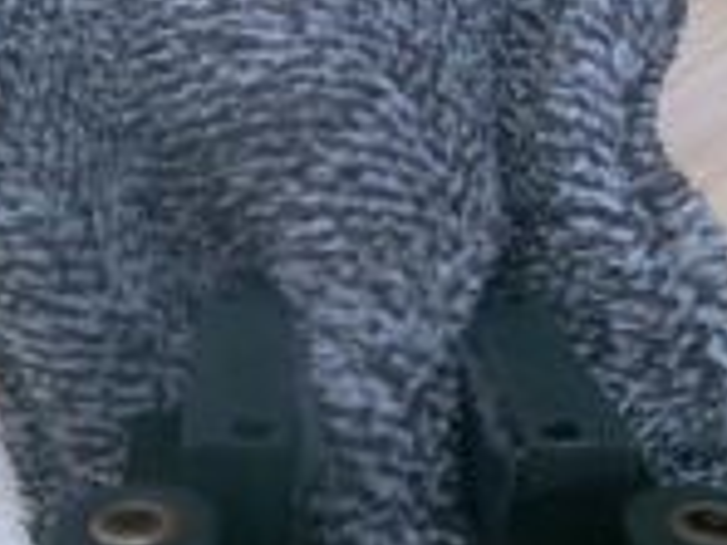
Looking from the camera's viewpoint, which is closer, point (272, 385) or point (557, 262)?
point (272, 385)

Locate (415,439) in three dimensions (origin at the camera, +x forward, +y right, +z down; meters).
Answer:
(0.088, 0.004, 0.014)

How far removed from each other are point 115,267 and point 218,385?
0.024 metres

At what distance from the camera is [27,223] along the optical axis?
0.099 meters

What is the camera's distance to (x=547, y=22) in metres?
0.108

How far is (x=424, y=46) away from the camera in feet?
0.326

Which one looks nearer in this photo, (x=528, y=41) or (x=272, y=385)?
(x=272, y=385)

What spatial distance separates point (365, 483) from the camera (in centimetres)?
8.6

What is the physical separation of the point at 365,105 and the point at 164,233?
0.022 meters

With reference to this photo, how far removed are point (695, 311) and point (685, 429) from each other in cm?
1.1

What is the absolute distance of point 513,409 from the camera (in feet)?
0.263

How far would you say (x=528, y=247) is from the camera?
103 mm

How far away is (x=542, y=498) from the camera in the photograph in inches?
2.99

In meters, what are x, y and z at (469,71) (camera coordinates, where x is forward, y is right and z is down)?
(0.101, 0.010, -0.019)

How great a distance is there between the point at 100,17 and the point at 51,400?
3.8 centimetres

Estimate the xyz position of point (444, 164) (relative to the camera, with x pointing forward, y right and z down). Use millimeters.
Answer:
(97, 7, -10)

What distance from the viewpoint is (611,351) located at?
100 millimetres

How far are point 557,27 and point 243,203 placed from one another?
0.121 ft

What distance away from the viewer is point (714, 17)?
6.78 inches
